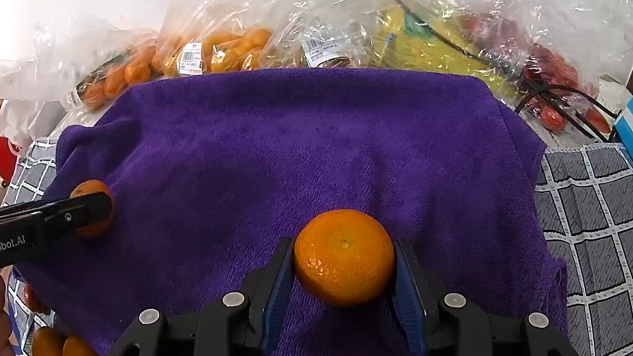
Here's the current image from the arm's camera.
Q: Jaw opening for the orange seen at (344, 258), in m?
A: Close to 0.038m.
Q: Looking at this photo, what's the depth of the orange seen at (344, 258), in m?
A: Roughly 0.100m.
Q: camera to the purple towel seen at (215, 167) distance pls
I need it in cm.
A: The depth is 18.5cm.
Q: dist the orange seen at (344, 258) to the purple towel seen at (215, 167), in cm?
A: They're about 12.8cm apart.
